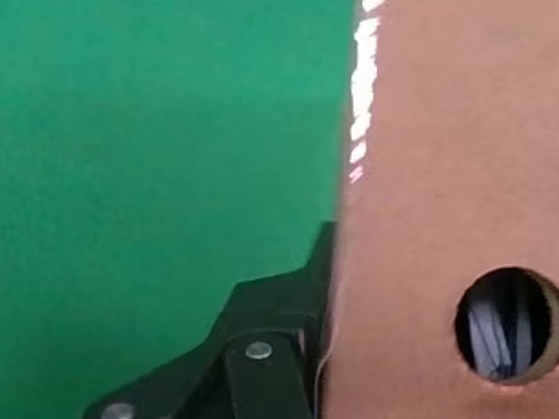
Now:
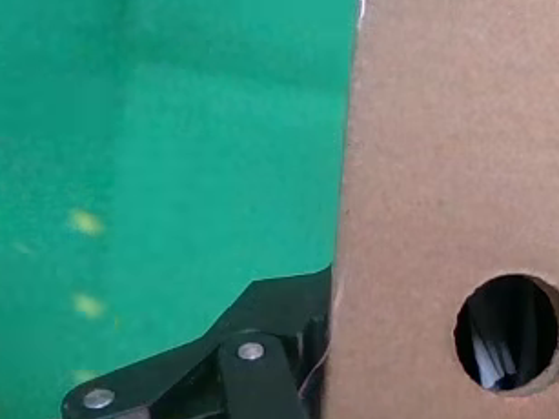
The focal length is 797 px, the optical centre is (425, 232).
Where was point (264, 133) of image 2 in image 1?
out of view
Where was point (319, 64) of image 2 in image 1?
out of view
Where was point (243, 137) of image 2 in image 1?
out of view
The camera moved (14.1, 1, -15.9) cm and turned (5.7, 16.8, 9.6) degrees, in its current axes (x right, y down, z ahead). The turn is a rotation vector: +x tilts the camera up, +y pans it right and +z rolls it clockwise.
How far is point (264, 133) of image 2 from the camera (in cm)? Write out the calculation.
Match in image 1: out of view, so can't triangulate
Estimated depth ≈ 61.5 cm
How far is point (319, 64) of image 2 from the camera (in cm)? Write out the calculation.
Match in image 1: out of view, so can't triangulate
Estimated depth ≈ 64.2 cm
